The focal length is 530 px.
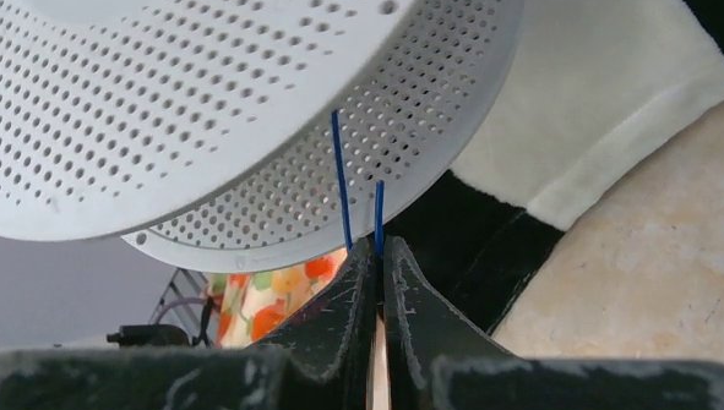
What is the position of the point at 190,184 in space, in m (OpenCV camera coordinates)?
(-0.035, -0.004, 0.110)

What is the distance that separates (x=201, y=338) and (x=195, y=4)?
0.54m

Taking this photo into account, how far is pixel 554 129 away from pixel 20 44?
10.06 inches

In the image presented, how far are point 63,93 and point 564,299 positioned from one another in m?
0.33

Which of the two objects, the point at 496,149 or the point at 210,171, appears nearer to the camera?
the point at 210,171

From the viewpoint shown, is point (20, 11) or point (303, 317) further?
point (20, 11)

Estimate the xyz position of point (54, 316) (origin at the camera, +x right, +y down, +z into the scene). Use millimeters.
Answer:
(-415, 150, 750)

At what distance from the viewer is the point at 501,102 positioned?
291mm

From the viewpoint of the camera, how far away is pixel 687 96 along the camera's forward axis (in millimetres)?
285

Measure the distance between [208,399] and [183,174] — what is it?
0.09 metres

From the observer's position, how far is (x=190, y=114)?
0.11 meters

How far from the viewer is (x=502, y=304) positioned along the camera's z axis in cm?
39.2

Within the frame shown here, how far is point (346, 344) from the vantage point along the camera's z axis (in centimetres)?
7.9

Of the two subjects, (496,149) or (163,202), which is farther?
(496,149)

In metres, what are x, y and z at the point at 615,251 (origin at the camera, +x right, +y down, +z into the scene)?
(0.173, 0.032, 0.351)

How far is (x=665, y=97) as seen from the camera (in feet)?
0.93

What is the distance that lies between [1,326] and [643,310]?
756mm

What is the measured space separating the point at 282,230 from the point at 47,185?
0.225 feet

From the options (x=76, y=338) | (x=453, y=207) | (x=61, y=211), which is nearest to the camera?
(x=61, y=211)

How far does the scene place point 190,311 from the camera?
2.445ft

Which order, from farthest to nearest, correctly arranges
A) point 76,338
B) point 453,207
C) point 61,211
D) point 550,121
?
1. point 76,338
2. point 453,207
3. point 550,121
4. point 61,211

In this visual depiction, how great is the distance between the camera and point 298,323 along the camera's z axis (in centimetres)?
8.9

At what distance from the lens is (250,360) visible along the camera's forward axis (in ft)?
0.11
